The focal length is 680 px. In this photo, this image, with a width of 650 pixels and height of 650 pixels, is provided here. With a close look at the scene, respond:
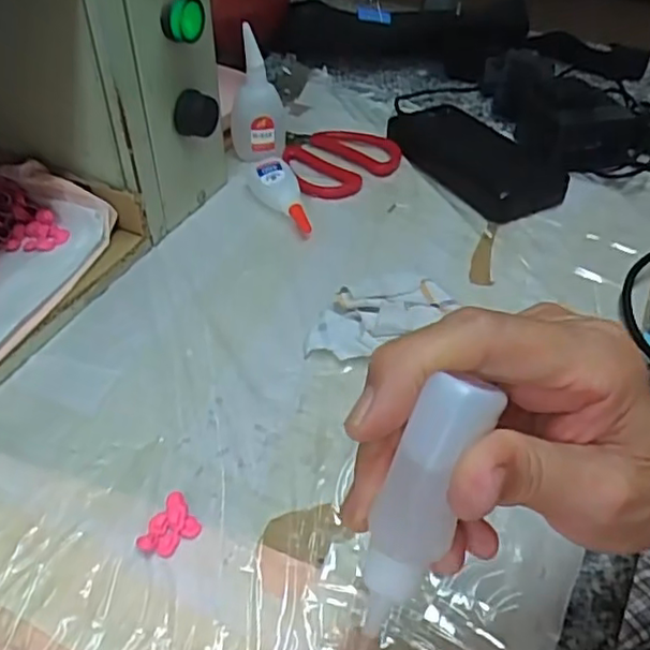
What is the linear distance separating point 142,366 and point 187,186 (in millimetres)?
171

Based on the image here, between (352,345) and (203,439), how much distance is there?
0.104 metres

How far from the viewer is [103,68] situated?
407mm

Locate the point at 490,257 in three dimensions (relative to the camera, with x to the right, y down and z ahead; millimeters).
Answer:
(118, -48, 486)

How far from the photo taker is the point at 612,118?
0.579m

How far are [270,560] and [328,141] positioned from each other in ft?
1.321

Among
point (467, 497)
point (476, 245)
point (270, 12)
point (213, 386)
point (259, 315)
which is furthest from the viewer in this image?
point (270, 12)

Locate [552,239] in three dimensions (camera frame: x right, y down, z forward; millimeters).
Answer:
(170, -64, 508)

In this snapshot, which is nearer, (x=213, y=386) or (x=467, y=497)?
(x=467, y=497)

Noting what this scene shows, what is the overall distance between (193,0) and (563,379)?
37.0cm

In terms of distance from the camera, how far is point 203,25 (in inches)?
17.63

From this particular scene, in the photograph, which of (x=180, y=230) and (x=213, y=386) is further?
(x=180, y=230)

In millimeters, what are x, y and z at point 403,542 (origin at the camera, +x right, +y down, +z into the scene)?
(21, 57, 179)

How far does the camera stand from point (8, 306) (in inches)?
16.64

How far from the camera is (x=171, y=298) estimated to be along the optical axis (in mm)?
462

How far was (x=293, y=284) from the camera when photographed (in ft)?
1.533

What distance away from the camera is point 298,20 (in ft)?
2.569

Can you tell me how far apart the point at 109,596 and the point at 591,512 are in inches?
8.64

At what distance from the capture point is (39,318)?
0.417 m

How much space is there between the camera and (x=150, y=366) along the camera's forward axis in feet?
1.364

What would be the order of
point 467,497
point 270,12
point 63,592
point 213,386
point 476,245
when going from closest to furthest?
point 467,497 → point 63,592 → point 213,386 → point 476,245 → point 270,12

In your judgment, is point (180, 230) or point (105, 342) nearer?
point (105, 342)

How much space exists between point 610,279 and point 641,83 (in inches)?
15.24
